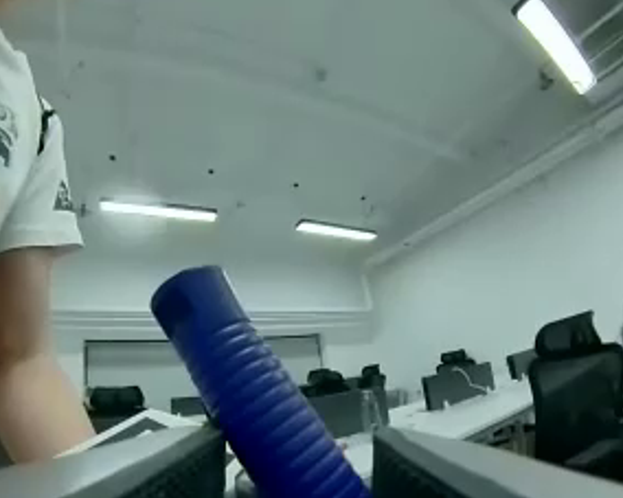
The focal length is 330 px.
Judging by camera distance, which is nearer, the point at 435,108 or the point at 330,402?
the point at 330,402

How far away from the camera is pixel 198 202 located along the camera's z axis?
4173 mm

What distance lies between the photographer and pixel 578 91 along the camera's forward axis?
2182 mm

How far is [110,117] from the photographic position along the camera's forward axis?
278.5 centimetres

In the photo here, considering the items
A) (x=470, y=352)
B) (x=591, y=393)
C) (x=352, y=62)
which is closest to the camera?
(x=591, y=393)

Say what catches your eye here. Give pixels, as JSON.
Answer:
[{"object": "handle", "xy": [268, 417]}]

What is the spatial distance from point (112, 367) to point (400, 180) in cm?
463.1

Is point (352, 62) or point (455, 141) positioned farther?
point (455, 141)

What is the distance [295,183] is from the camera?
4105mm

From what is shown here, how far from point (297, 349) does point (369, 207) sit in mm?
2457

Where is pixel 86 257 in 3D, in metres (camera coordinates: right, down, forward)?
(-3.150, 0.098, 4.062)

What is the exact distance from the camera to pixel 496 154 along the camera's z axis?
3.915 m

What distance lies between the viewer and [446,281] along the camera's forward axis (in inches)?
179.29

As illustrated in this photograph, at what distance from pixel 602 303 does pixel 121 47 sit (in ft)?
16.891

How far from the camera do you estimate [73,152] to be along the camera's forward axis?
302.1 centimetres

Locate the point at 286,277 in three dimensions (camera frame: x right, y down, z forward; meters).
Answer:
(-0.404, 0.458, 5.256)

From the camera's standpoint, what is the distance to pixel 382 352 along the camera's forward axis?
545.2 cm

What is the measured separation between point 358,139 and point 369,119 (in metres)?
0.293
